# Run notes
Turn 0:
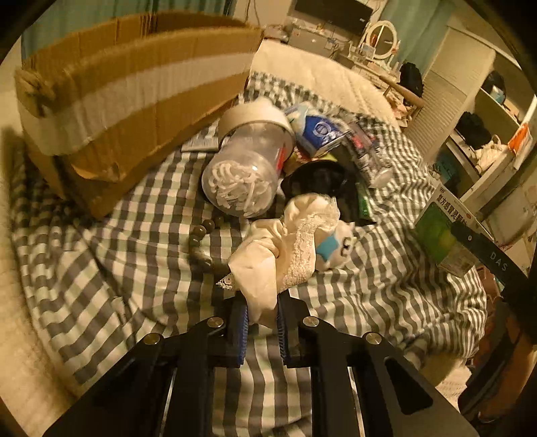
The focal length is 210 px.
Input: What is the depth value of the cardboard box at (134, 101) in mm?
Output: About 99 mm.
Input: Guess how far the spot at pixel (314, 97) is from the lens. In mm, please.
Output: About 336 mm.
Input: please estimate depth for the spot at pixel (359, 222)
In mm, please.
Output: About 228 mm.
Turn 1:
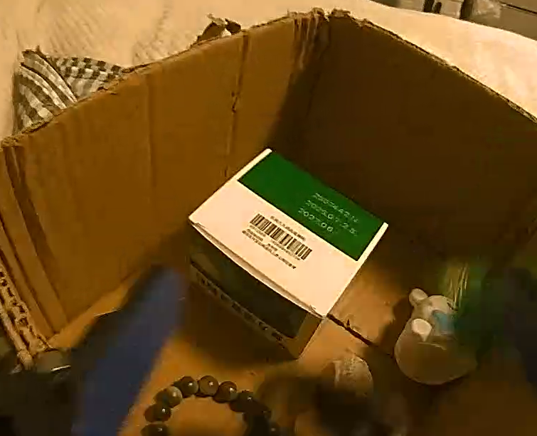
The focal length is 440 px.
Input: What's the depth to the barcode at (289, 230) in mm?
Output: About 241 mm.
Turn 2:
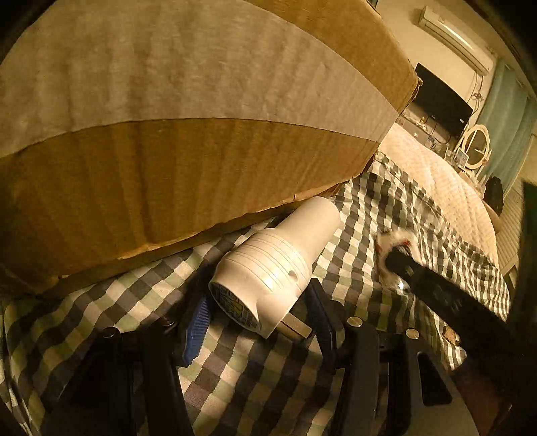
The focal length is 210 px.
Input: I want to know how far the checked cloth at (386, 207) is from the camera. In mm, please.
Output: About 205 mm.
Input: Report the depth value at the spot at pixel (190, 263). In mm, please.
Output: About 109 mm.
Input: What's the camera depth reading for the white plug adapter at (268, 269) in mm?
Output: About 89 mm.
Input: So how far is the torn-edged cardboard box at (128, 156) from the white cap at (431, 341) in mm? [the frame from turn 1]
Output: About 202 mm.
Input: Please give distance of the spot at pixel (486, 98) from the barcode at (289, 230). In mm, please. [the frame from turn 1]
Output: About 149 mm.
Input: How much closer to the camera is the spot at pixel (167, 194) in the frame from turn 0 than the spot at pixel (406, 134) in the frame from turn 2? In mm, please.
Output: 155 mm.
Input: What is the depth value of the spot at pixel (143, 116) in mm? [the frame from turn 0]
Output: About 119 mm.
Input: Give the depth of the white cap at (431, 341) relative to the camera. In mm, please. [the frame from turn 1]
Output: About 244 mm.
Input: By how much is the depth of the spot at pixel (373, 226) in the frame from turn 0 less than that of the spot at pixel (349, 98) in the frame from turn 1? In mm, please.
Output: 78 mm.
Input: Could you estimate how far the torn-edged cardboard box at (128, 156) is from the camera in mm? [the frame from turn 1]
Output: About 226 mm.
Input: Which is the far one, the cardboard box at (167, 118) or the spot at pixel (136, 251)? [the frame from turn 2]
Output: The spot at pixel (136, 251).
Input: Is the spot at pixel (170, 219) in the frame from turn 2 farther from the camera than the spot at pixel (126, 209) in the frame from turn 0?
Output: No.
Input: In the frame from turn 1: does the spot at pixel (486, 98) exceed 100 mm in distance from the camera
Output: Yes.
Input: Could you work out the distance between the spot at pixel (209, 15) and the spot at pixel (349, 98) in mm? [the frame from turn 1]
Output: About 281 mm.
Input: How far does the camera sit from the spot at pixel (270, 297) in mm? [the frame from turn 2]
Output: About 84 mm.
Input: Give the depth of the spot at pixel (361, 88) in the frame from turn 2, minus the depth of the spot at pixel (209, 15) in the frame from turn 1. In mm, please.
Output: -429 mm.
